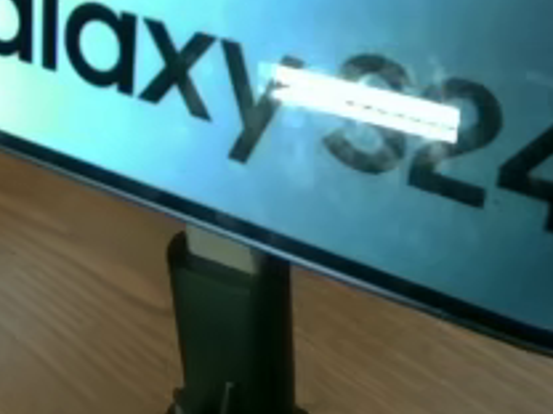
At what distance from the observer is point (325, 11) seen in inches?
2.55

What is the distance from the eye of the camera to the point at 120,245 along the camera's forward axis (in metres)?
0.510

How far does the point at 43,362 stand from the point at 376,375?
0.739ft

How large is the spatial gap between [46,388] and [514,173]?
1.679 ft

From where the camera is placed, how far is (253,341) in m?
0.087

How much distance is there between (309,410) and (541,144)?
390mm

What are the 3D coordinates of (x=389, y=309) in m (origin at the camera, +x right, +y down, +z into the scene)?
(0.054, 0.048, 0.419)

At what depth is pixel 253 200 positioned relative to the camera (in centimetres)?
7.4

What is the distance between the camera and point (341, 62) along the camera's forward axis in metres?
0.066

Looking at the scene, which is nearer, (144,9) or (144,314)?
(144,9)

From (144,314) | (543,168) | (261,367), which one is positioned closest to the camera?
(543,168)

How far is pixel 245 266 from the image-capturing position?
0.085 meters

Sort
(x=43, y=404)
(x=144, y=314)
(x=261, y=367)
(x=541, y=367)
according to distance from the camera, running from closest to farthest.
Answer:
(x=261, y=367)
(x=541, y=367)
(x=144, y=314)
(x=43, y=404)

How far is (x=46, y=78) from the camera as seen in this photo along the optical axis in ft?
0.254

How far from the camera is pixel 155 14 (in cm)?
7.1

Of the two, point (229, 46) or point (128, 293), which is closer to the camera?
point (229, 46)

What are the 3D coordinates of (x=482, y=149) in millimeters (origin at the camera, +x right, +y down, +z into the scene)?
(15, -4, 64)

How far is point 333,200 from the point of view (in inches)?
2.78

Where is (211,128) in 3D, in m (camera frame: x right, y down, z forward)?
(-0.005, -0.007, 0.073)

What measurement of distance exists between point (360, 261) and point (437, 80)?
1.7 centimetres

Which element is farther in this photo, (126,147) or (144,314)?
(144,314)
